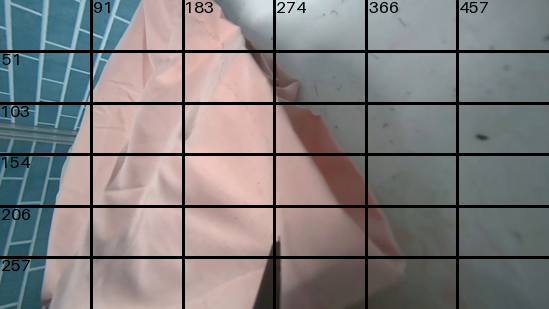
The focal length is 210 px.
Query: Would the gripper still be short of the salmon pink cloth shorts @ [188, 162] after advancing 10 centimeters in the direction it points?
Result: no
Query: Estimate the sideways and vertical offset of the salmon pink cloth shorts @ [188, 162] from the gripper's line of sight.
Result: left: 5.9 centimeters, up: 0.7 centimeters
